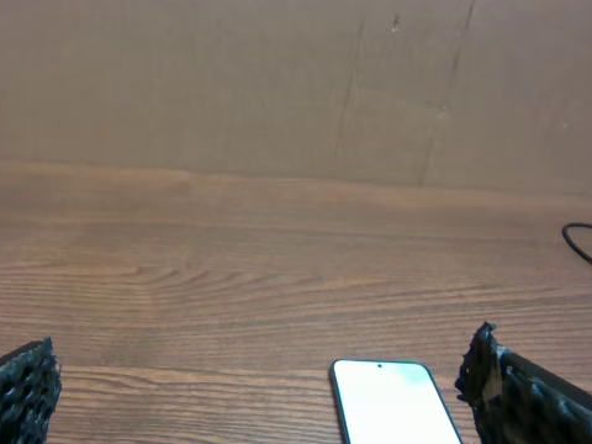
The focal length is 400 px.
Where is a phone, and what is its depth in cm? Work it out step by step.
Location: (389, 400)
Opposite edges: (337, 402), (443, 402)
Size in pixels = 443 - 337 = 106 px
Physical size ≈ 7.7 cm
Depth = focal length * physical size / size in pixels = 400 * 7.7 / 106 = 29.1 cm
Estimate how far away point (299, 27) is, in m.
0.53
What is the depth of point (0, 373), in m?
0.07
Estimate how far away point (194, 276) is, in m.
0.39
